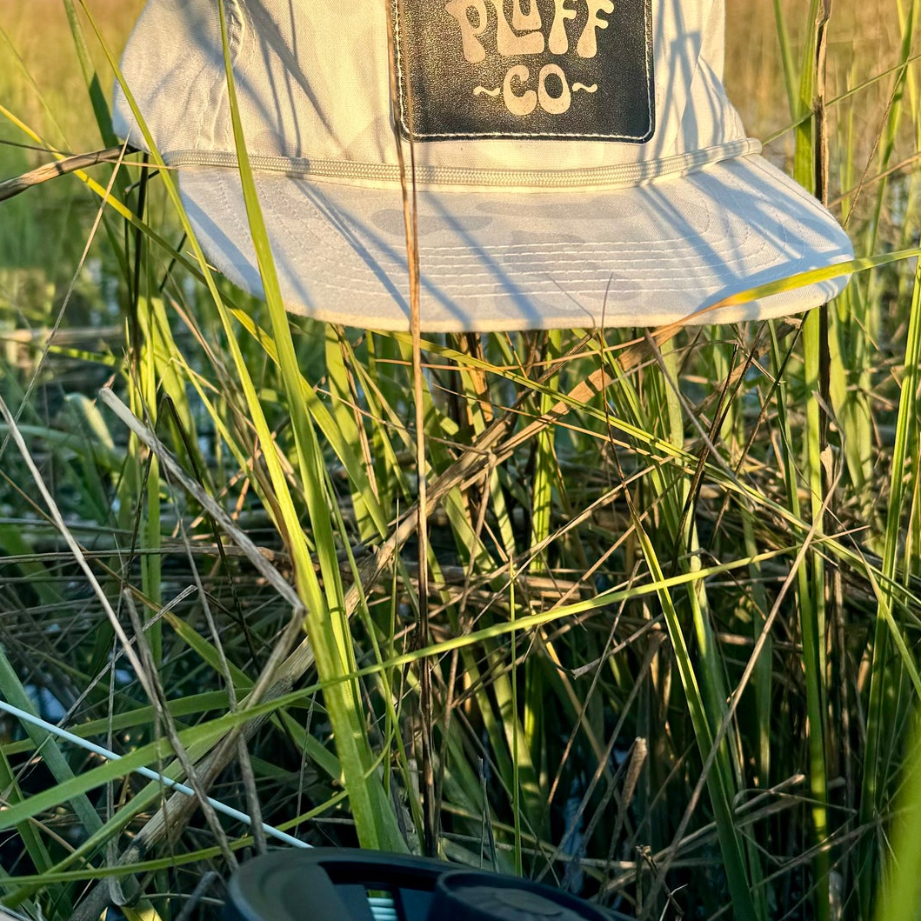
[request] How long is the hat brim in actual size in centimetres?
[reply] 17.2 cm
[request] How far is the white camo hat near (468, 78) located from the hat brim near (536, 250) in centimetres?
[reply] 5.6 cm
